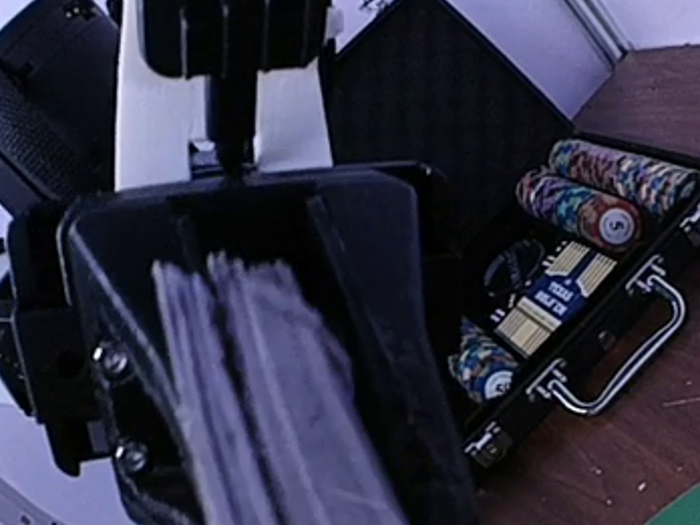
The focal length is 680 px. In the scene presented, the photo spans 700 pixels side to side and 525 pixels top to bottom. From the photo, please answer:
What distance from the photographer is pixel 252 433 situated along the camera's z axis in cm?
8.3

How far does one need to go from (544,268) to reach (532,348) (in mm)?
90

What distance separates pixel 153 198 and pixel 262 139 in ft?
0.105

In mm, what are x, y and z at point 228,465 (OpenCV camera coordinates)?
(-15, 24, 79)

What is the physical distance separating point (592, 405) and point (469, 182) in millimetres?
280

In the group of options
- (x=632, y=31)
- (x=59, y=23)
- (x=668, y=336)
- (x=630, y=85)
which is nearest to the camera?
(x=59, y=23)

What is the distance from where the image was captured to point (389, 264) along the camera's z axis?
0.114 meters

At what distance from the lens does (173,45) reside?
0.122m

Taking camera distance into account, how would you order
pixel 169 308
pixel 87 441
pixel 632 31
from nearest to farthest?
pixel 169 308, pixel 87 441, pixel 632 31

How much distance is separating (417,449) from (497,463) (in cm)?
37.0

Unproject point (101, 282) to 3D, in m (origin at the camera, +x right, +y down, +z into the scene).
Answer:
(-0.041, 0.003, 0.107)

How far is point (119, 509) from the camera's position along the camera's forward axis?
701mm

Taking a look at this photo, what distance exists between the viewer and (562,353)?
1.381 feet

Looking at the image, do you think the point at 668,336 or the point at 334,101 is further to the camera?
the point at 334,101

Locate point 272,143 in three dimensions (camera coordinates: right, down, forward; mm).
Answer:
(-17, -26, 146)

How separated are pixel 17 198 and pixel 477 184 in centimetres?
47.1

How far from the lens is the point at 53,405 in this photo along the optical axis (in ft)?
0.487

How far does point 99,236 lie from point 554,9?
76.1cm

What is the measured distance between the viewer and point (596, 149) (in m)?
0.532

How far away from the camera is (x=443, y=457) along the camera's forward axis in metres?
0.085

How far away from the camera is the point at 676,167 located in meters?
0.439

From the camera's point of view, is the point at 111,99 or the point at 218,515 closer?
the point at 218,515

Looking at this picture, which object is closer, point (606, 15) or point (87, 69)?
point (87, 69)
